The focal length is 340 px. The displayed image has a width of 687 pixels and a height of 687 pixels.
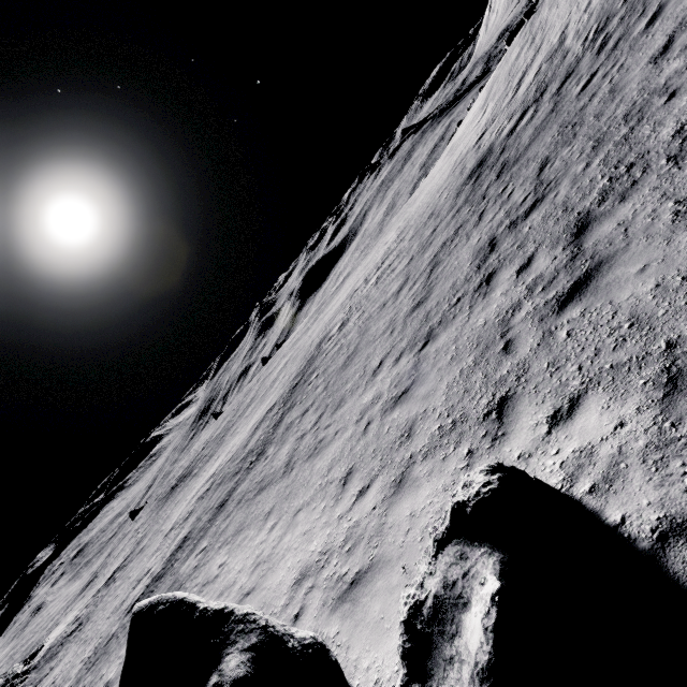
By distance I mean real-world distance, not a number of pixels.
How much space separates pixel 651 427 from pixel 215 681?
14.1ft

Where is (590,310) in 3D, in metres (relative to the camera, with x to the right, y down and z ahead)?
(3.65, -0.48, 5.06)

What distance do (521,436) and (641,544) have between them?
80.8 inches

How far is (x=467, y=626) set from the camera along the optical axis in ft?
8.63

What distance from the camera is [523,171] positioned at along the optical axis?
1053cm

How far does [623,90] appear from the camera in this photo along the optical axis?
8188 mm

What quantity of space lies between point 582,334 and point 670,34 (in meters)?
8.47

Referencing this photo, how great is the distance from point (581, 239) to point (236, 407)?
3713 centimetres

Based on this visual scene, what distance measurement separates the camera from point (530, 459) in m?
4.22

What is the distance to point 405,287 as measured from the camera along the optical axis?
45.1ft

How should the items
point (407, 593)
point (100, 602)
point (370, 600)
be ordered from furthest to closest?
point (100, 602) > point (370, 600) > point (407, 593)

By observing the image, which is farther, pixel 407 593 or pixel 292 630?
pixel 407 593

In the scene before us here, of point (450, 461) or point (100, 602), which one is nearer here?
point (450, 461)

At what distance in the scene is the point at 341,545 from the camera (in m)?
6.18

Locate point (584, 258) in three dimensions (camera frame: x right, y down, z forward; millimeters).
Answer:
(4149, -1469, 5914)

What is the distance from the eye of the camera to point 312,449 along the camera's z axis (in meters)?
11.1

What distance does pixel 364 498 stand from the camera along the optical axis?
6746 mm

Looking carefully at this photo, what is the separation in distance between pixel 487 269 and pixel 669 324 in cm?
497

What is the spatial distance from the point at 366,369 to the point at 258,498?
6.15 metres

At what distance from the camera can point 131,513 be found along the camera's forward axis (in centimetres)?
5628

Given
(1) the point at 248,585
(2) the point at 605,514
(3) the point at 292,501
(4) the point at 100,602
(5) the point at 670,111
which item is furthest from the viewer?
(4) the point at 100,602

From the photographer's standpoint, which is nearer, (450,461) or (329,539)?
(450,461)

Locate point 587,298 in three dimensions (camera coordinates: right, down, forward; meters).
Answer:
(3.74, -0.68, 5.26)
